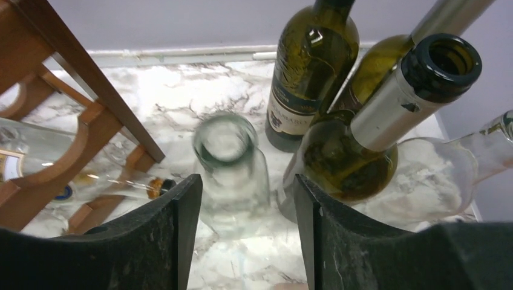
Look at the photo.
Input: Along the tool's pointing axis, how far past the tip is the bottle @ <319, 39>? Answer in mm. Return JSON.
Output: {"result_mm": 121}
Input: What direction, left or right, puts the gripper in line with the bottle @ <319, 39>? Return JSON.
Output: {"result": "right"}
